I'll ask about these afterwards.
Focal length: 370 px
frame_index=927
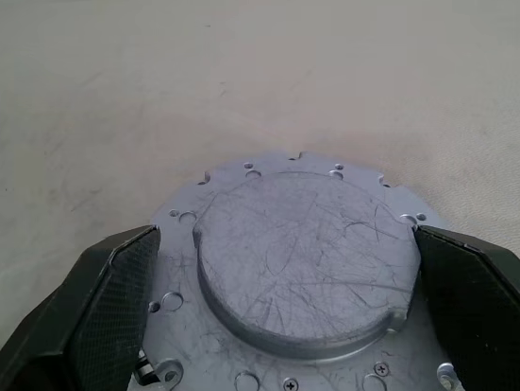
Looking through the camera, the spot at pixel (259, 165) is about 11.8 cm away.
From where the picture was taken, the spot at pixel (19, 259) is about 13.6 cm away.
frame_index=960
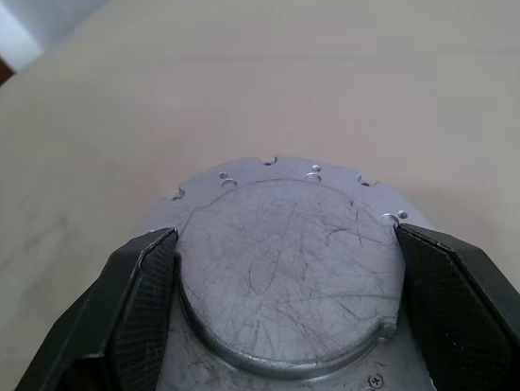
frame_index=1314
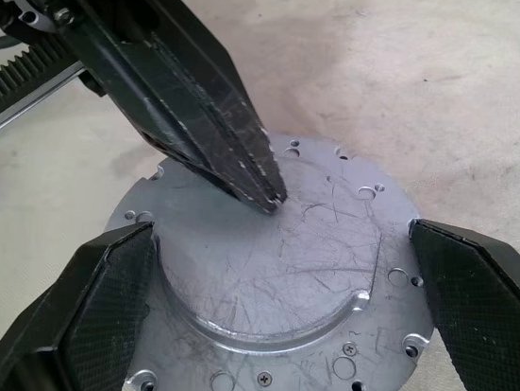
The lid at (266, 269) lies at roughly 9.4 cm from the camera.
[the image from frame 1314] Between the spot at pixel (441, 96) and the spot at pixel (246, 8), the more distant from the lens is the spot at pixel (246, 8).
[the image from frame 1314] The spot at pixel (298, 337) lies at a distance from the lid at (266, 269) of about 1.8 cm.
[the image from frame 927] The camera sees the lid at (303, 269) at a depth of 8.8 cm.
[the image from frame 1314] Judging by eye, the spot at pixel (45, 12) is 9.1 cm from the camera.
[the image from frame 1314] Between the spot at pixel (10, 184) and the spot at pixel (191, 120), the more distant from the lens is the spot at pixel (10, 184).
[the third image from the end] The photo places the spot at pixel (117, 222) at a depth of 14.2 cm.
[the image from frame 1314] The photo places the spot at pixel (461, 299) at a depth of 7.7 cm.
